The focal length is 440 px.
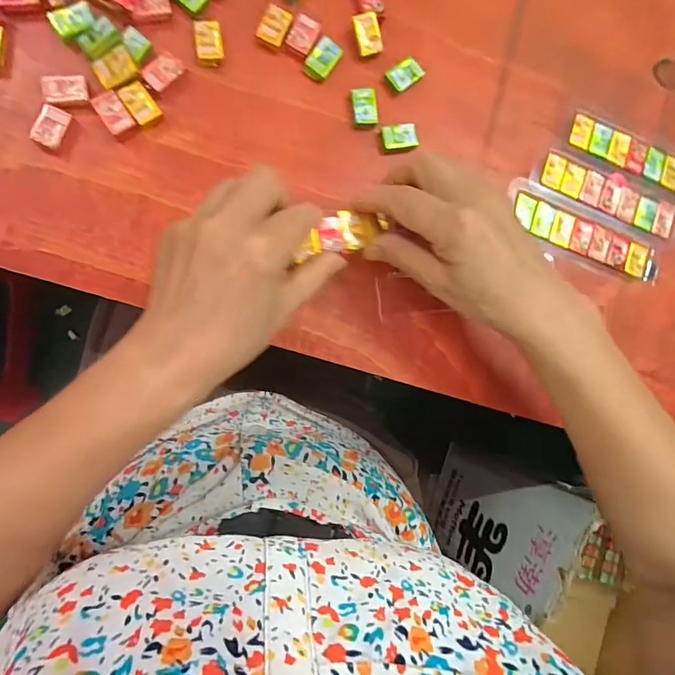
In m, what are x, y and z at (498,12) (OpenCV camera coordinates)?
(0.124, -0.250, 0.341)

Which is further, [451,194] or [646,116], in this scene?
[646,116]

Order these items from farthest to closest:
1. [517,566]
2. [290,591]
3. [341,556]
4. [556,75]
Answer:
[517,566] → [556,75] → [341,556] → [290,591]

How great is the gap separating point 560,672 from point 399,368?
0.611 ft

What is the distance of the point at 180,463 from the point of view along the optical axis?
328 millimetres

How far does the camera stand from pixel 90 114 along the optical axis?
0.288 metres

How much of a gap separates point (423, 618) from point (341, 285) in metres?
0.207

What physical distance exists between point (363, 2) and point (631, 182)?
24.7 centimetres

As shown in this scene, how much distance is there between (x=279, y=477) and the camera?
321 millimetres

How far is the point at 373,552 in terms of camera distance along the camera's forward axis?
0.808 ft

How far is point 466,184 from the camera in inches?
9.87

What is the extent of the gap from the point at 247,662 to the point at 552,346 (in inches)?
8.32

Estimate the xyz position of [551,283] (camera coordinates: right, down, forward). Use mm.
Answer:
(120, -30, 249)

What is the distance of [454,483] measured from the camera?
0.636 m

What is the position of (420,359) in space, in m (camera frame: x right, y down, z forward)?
(0.061, 0.017, 0.325)

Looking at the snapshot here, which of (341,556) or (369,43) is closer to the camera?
(341,556)

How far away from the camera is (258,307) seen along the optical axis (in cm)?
22.6

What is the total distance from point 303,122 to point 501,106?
15.4cm

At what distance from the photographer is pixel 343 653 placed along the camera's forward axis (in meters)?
0.186

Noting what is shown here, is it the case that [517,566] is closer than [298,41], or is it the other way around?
[298,41]

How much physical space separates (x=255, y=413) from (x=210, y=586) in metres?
0.196

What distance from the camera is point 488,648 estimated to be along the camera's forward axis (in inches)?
8.08

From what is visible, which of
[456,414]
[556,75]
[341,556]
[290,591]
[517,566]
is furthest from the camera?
[456,414]
